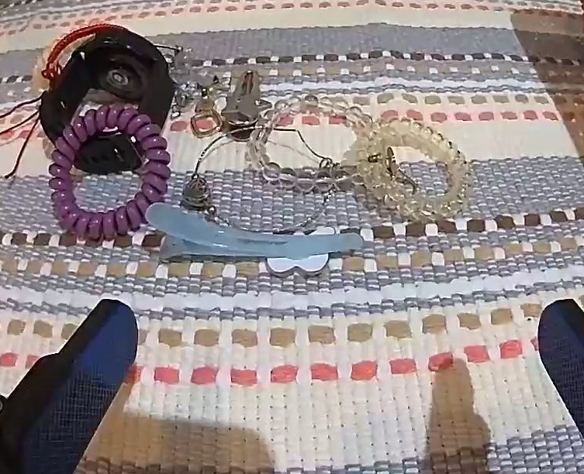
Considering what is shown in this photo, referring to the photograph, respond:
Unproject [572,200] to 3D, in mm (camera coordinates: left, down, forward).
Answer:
(-124, -13, 186)

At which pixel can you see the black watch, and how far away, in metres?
[111, 87], 0.224 metres

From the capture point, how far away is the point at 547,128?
0.215 meters

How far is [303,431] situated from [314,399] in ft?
0.037

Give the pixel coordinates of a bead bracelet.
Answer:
[293, 130]

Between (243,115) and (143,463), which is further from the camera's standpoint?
(243,115)

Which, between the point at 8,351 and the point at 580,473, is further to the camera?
the point at 8,351

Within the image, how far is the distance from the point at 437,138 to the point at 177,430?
16.7 centimetres

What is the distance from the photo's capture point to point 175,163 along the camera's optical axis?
209 millimetres

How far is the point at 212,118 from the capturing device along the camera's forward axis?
0.226 m

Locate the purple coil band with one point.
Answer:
[108, 173]

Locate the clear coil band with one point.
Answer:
[413, 165]

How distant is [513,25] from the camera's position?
281 millimetres

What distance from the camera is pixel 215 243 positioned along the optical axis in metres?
0.174

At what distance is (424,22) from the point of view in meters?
0.282

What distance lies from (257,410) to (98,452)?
0.179 feet

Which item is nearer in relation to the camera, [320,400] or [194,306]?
[320,400]

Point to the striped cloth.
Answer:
(351, 362)

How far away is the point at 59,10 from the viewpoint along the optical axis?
31.7 centimetres

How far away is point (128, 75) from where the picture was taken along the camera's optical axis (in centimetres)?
21.6

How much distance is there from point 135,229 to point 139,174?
0.031 m

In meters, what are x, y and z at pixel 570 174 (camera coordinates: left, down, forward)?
(-0.130, -0.026, 0.196)
